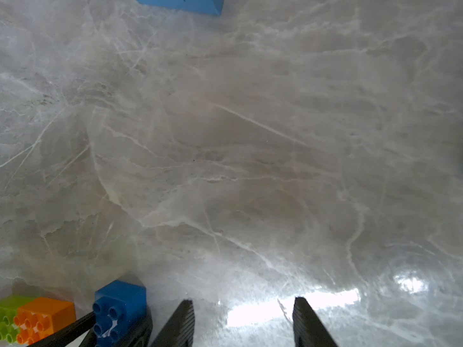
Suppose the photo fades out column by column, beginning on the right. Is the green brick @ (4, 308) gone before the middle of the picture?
No
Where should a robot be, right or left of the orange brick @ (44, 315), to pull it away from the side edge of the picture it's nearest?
Right
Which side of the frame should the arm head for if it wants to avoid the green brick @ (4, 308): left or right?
Right
